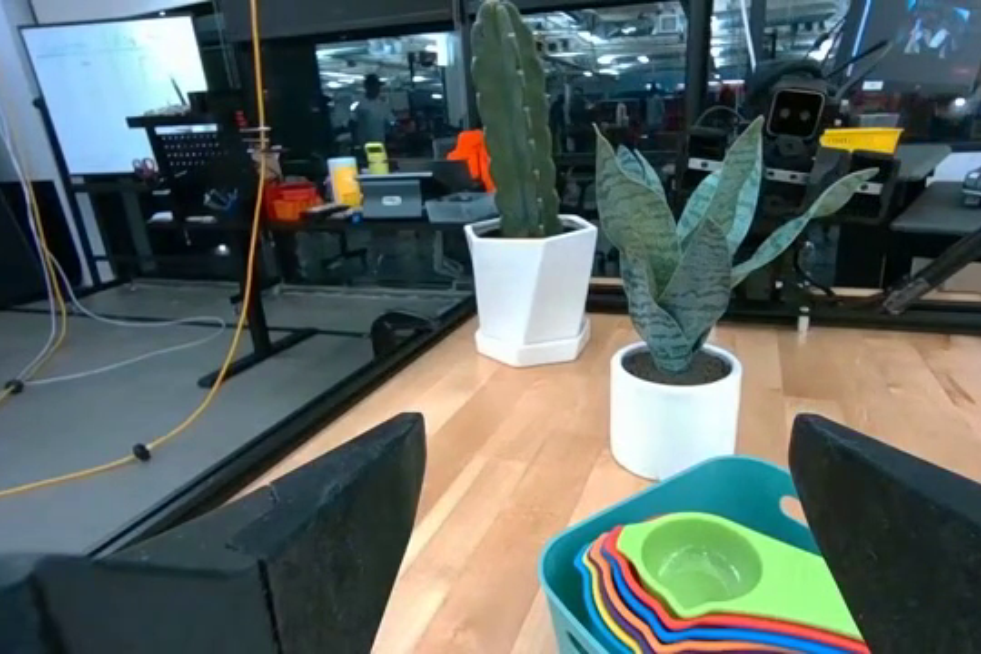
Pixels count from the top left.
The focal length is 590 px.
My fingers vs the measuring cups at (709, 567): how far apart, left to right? 61 mm to the right
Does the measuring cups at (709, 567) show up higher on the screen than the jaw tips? No
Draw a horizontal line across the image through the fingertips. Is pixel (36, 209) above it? Yes
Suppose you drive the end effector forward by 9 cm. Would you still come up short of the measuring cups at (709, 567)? Yes
